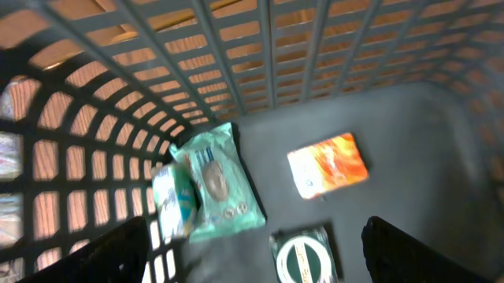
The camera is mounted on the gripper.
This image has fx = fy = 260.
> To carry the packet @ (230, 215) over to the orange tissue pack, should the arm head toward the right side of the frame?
yes
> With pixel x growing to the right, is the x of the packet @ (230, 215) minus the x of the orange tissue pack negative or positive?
negative
